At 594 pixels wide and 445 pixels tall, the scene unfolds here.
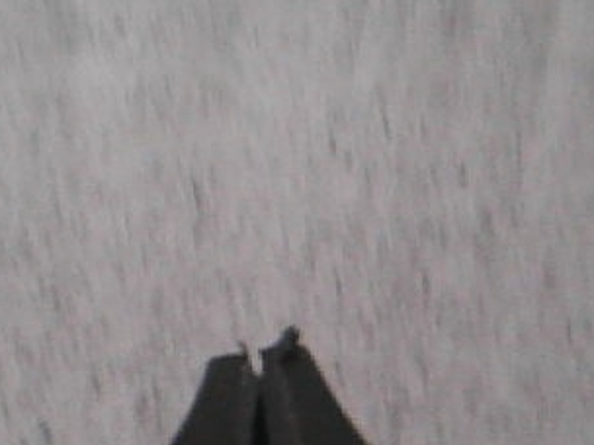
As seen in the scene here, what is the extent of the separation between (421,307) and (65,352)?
7.6 cm

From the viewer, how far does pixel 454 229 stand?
0.765 ft

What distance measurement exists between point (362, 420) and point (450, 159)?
9.5 centimetres

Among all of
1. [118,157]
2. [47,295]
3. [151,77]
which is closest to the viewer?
[47,295]

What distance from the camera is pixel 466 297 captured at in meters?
0.214

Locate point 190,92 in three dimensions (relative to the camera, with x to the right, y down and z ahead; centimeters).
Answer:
(-3.1, -3.8, 27.9)

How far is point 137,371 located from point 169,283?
26 millimetres

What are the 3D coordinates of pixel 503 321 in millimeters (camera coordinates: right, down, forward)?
(44, 21, 209)

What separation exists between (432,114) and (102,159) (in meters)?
0.095

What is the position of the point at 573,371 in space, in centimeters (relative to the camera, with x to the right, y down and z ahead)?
(5.6, 3.0, 19.8)

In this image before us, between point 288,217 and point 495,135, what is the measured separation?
7.0 centimetres

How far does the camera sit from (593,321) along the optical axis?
21.0 centimetres

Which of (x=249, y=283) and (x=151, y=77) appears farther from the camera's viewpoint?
(x=151, y=77)

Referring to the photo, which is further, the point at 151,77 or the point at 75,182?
the point at 151,77

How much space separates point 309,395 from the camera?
0.100 metres

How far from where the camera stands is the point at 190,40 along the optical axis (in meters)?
0.306

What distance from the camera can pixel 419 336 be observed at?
204mm

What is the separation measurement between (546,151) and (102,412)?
0.142 m

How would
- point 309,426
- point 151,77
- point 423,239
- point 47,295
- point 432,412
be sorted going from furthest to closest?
1. point 151,77
2. point 423,239
3. point 47,295
4. point 432,412
5. point 309,426

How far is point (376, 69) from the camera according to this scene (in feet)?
0.970

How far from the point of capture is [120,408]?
185 mm

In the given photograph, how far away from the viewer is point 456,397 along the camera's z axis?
0.627 feet

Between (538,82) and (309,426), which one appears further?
(538,82)
